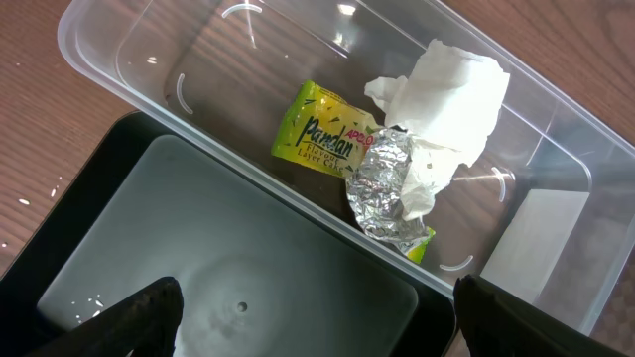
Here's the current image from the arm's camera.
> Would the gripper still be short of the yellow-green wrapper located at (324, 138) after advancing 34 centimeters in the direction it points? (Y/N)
N.
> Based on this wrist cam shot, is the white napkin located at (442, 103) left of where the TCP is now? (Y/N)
N.
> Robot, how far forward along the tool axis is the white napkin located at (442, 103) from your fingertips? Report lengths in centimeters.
13.0
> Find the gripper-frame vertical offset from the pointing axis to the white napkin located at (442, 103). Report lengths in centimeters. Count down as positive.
-2.6
